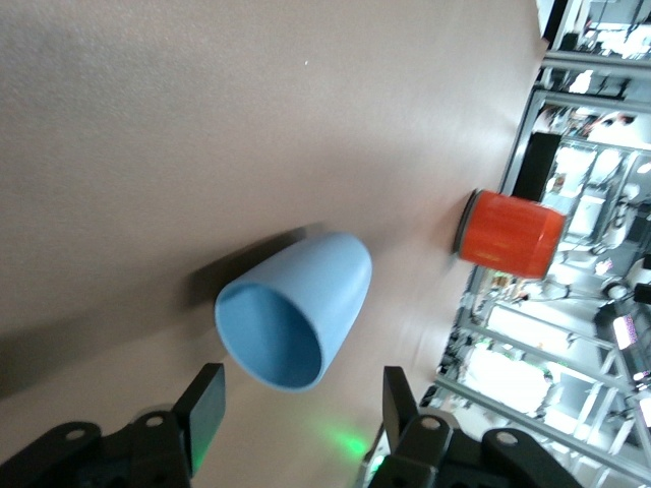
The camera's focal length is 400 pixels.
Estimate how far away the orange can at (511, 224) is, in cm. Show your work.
Actual size ≈ 17.2 cm
Edges: (499, 269), (519, 198)
Apparent size = √((519 - 499)² + (269 - 198)²) = 74 px
Depth = focal length × actual size / apparent size = 400 × 17.2 / 74 = 93.0 cm
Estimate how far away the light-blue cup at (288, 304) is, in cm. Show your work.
Actual size ≈ 11.1 cm
Edges: (248, 372), (332, 233)
Apparent size = √((332 - 248)² + (372 - 233)²) = 162 px
Depth = focal length × actual size / apparent size = 400 × 11.1 / 162 = 27.4 cm
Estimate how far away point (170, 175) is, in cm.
18.8
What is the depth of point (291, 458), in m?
0.45
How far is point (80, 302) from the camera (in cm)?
16.9
